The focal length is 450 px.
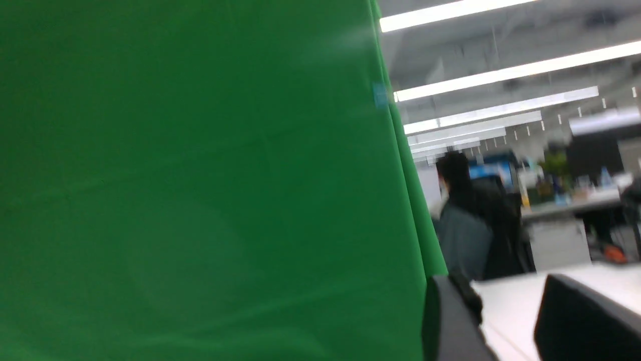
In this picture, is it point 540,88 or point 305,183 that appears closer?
point 305,183

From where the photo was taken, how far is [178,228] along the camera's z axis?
0.70 meters

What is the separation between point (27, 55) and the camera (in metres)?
0.71

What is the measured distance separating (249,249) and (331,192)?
0.498ft

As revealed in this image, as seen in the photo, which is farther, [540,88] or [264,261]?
[540,88]

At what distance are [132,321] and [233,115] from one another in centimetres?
35.3

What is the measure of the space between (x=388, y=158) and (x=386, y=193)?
0.171 ft

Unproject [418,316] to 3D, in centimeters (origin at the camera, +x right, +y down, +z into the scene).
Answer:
(13.1, 18.8, 67.3)

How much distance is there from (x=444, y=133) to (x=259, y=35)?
4.94m

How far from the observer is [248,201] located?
689mm

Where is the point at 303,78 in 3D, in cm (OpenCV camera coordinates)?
(-4.0, -16.5, 68.0)

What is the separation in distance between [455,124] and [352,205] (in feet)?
16.36

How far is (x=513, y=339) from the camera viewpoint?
2.810 feet

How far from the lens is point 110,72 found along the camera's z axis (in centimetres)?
70.4

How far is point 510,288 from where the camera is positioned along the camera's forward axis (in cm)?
119.6

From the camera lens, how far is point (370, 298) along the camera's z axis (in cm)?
67.7

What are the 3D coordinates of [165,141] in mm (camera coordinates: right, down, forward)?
(-252, -73, 699)

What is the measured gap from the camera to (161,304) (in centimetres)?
70.1

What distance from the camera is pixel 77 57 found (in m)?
0.71

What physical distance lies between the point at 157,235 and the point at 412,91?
5.00 metres
